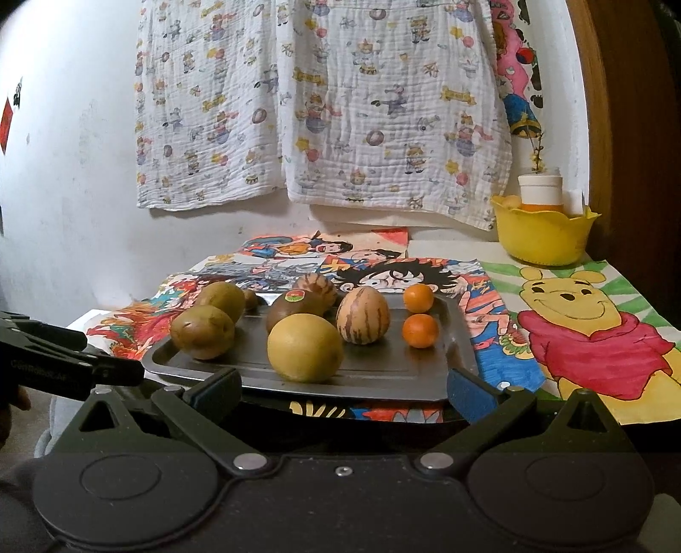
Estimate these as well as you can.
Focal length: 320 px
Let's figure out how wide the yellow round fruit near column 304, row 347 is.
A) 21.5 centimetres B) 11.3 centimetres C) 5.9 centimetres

C

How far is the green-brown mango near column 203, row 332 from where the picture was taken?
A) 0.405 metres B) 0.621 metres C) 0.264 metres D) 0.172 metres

C

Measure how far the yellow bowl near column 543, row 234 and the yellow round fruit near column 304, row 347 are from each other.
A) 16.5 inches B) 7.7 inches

A

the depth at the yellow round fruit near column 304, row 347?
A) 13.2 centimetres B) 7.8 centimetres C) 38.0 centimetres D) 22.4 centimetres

D

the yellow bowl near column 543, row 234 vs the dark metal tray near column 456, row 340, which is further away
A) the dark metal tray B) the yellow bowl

B

